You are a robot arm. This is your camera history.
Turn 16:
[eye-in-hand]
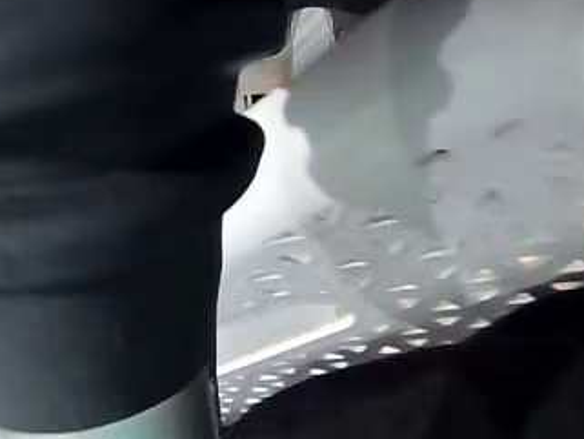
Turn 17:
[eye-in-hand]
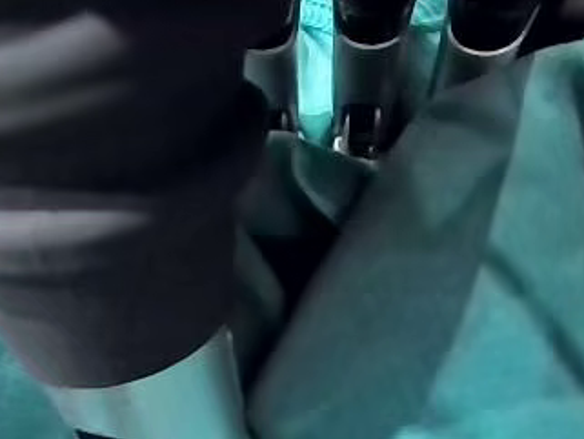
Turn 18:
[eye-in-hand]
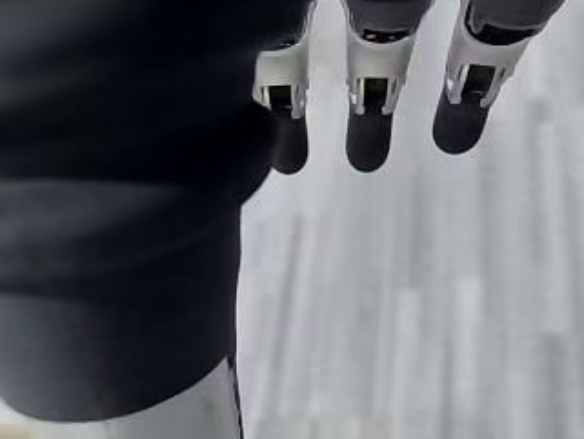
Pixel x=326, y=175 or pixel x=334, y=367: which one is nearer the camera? pixel x=334, y=367
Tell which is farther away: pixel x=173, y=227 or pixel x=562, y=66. pixel x=562, y=66
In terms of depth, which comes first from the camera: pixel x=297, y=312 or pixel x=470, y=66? pixel x=470, y=66
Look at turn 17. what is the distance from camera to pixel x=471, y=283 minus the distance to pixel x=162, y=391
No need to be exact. 3 cm
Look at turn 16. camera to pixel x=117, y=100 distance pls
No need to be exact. 5 cm
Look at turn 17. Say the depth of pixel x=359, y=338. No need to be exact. 9 cm
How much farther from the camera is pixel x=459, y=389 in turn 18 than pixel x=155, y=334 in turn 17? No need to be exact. 67 cm
